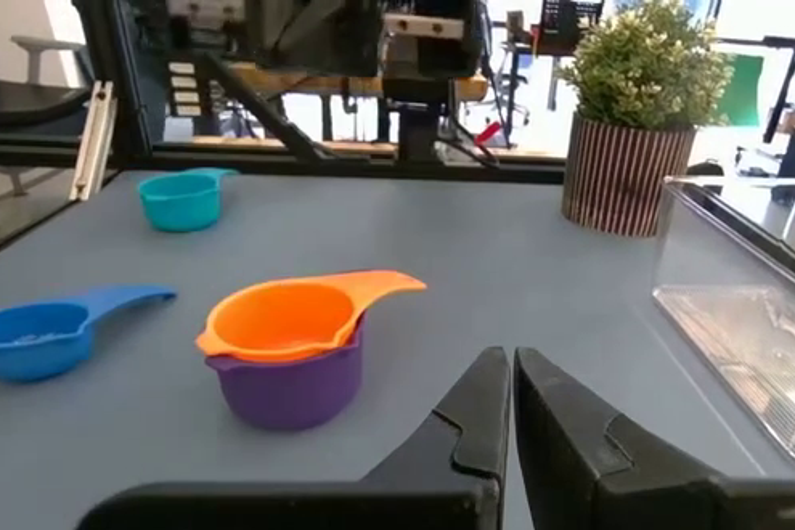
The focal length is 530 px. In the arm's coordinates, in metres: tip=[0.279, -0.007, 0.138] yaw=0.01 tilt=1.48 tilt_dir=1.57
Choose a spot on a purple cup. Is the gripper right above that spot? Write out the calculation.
Purple cup: pixel (293, 391)
Where the gripper would land: below the picture
Gap right in the picture ≈ -0.091 m
Gap up in the picture ≈ 0.126 m
Picture right, in the arm's axes = (cos(yaw), sin(yaw)) = (cos(0.01), sin(0.01)) = (1.000, 0.010)
Picture up, in the arm's axes = (-sin(yaw), cos(yaw)) = (-0.010, 1.000)
Move = gap right * picture right + gap up * picture up = -0.091 * (1.000, 0.010) + 0.126 * (-0.010, 1.000) = (-0.092, 0.125) m
Target = tip + move = (0.279, -0.007) + (-0.092, 0.125) = (0.187, 0.118) m
Length of the move = sqrt((-0.092)^2 + 0.125^2) = 0.155 m
Lined up (within 0.02 m)? 0.155 >= 0.02, so no
